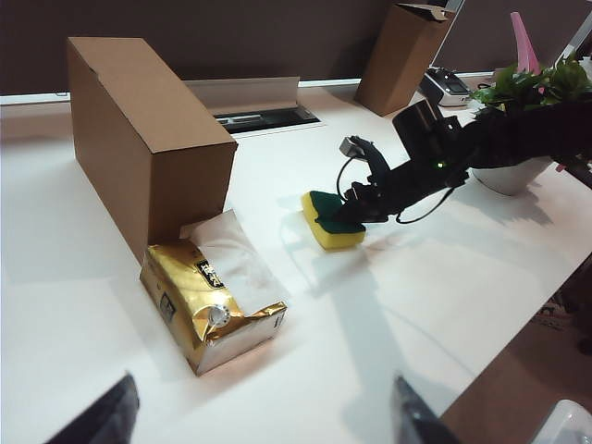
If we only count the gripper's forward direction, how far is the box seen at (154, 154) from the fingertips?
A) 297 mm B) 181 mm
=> A
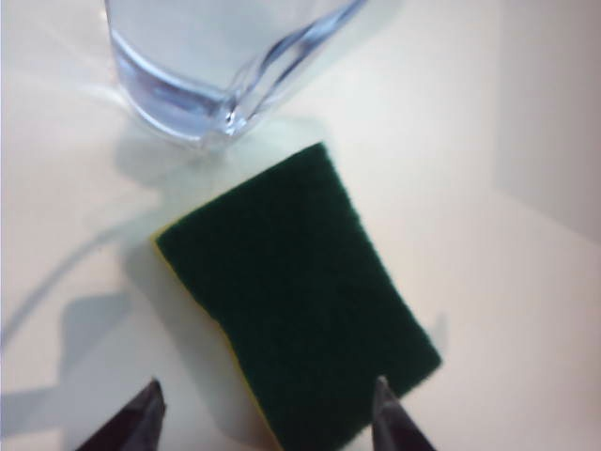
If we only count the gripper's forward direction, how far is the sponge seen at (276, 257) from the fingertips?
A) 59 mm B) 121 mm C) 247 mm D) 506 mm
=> A
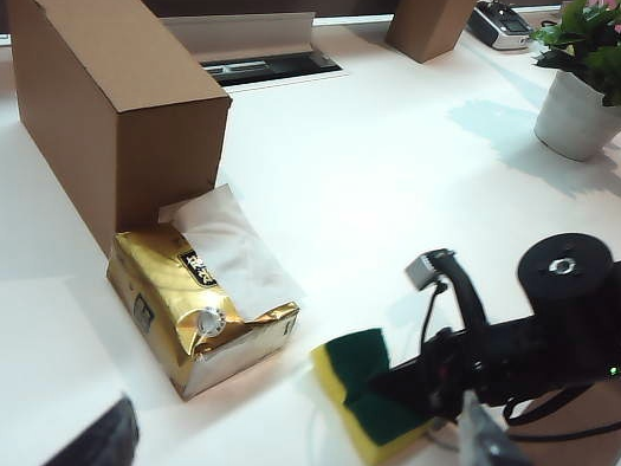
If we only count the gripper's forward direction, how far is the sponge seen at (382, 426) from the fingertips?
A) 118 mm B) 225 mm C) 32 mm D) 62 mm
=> B
